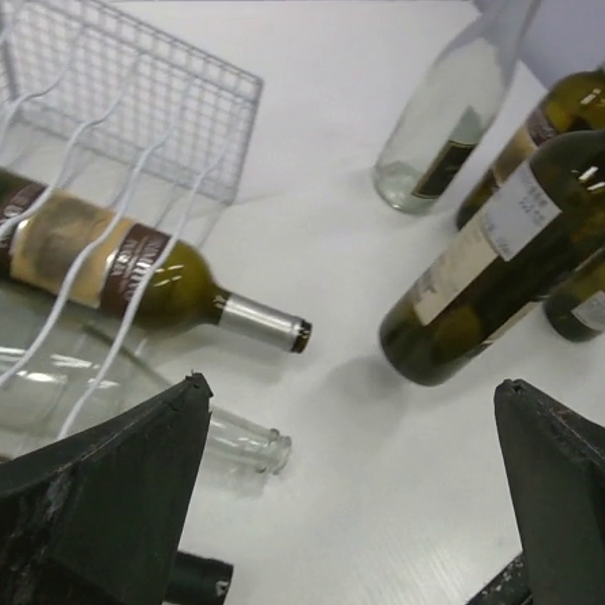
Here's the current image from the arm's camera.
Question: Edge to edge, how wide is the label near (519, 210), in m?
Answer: 0.044 meters

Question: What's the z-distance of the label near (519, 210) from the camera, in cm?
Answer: 31.9 centimeters

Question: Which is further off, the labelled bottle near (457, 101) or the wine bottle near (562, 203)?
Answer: The labelled bottle

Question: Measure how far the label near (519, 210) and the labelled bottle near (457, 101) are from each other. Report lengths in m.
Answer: 0.205 meters

